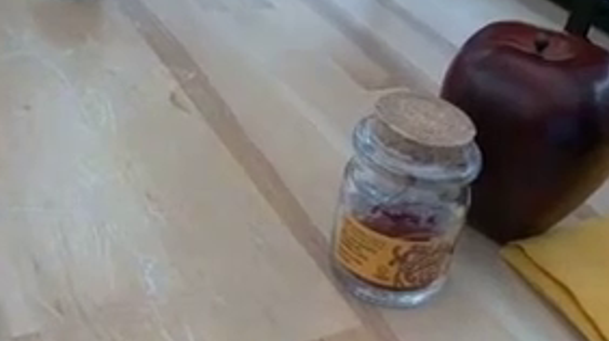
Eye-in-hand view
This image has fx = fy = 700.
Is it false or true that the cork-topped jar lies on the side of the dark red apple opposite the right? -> true
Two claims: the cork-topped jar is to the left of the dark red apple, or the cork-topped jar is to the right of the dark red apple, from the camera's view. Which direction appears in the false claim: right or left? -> right
